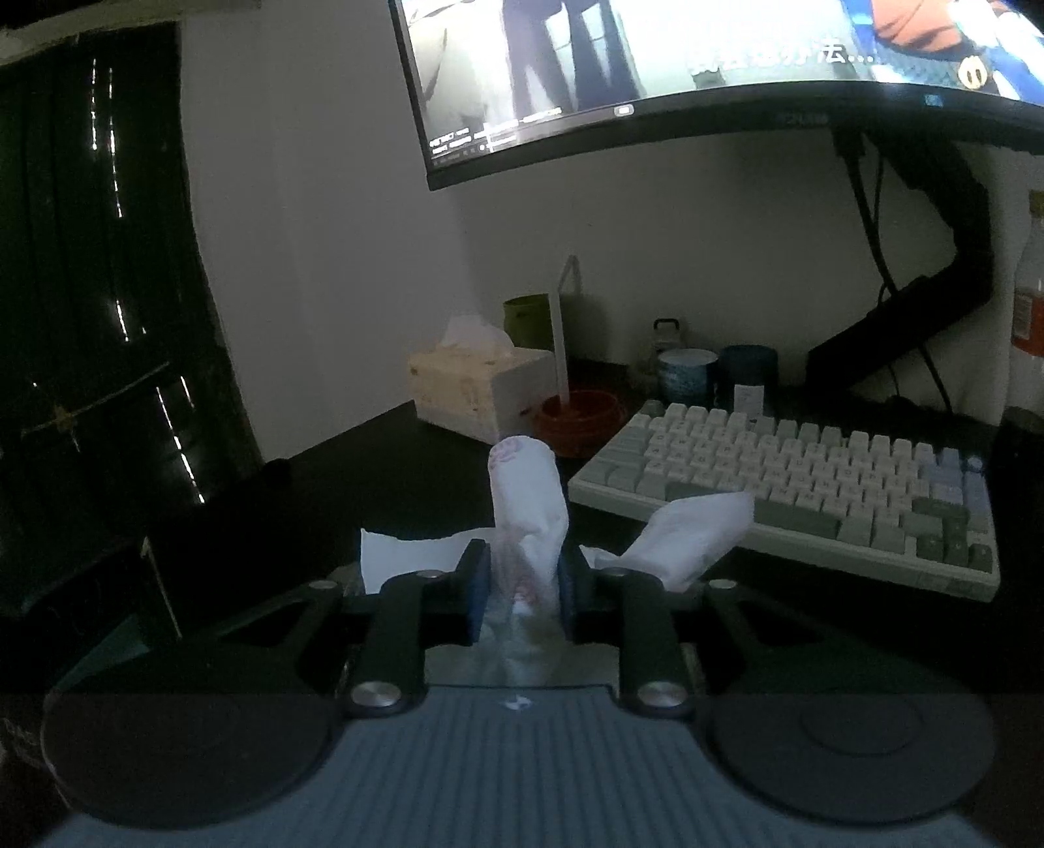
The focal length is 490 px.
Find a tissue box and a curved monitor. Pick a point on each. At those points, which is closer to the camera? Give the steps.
Tissue box: at (480, 396), depth ≈ 46.4 cm
Curved monitor: at (513, 83), depth ≈ 30.3 cm
Depths: 30.3 < 46.4
Closer: curved monitor
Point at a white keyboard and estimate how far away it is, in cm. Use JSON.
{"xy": [879, 507], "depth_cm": 25.2}
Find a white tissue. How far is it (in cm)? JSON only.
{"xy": [465, 331], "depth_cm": 53.6}
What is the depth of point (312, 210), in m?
0.861
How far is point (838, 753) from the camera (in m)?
0.037
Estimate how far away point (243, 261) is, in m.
0.975
